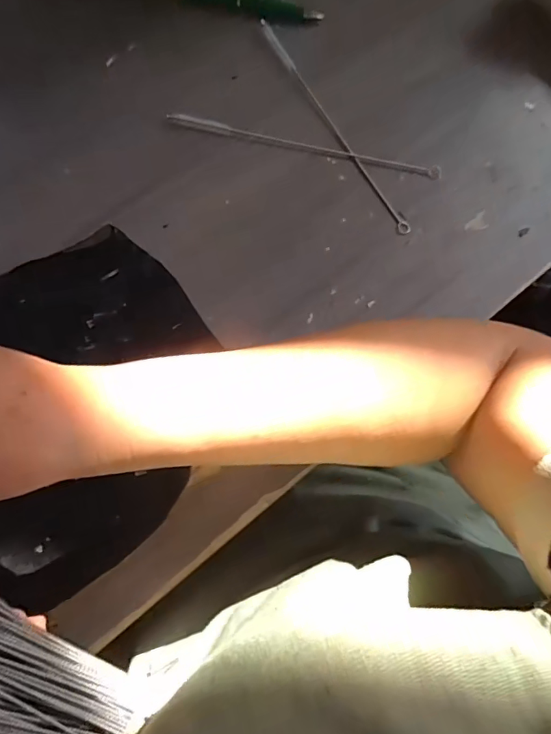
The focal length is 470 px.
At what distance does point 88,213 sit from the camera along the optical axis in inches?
15.30

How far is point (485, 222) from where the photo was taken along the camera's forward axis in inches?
15.63

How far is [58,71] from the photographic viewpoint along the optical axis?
0.424 meters

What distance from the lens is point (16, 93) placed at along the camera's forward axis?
415mm

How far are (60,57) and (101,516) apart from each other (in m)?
0.400

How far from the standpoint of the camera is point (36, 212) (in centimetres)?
39.0

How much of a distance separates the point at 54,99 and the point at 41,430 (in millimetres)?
362

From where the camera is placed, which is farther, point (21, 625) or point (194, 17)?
point (194, 17)

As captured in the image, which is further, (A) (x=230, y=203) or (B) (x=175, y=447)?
(A) (x=230, y=203)

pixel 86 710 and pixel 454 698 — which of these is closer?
pixel 454 698

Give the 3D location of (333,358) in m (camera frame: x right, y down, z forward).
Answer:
(0.028, -0.004, 0.232)

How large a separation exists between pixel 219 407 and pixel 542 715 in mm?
152

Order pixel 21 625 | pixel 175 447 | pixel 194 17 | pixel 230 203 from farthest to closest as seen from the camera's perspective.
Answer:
pixel 194 17 → pixel 230 203 → pixel 21 625 → pixel 175 447

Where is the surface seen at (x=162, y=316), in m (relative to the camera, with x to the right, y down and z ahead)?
(-0.088, -0.040, 0.368)

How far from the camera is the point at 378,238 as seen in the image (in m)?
0.391

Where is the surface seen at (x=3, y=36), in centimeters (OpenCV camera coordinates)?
(-24.2, -29.4, 42.2)

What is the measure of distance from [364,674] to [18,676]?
0.543 feet

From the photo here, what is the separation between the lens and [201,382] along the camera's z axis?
21.6 centimetres

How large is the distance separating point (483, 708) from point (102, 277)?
350mm

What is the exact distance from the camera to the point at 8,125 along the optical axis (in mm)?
407

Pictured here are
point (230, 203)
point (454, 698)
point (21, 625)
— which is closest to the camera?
point (454, 698)

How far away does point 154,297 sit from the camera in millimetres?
371

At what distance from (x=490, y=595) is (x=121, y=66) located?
0.494m
